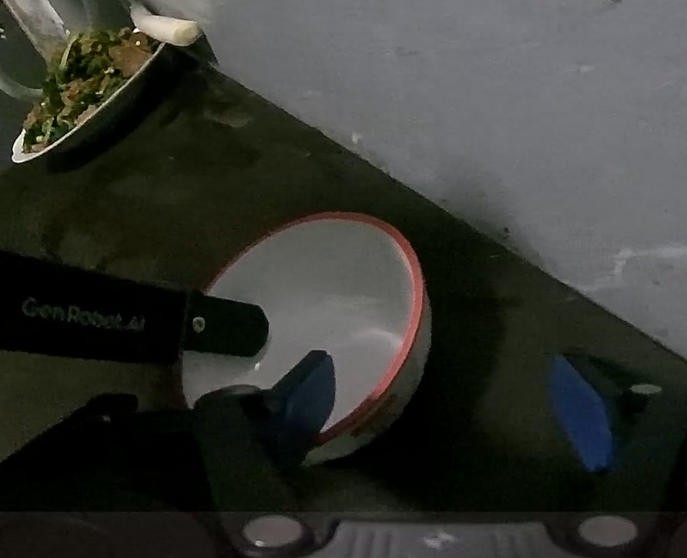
Find the distance between pixel (191, 271) and the camera. -> 28.5cm
the depth at the dark worktop @ (127, 232)? If it isn't there, say None. -> 34.3cm
Please report the distance between the lens and pixel (120, 504). -> 6.4cm
Find the grey wall. Give the pixel, then the depth in cm. If it isn't there, say None. -> (589, 40), 9.5cm
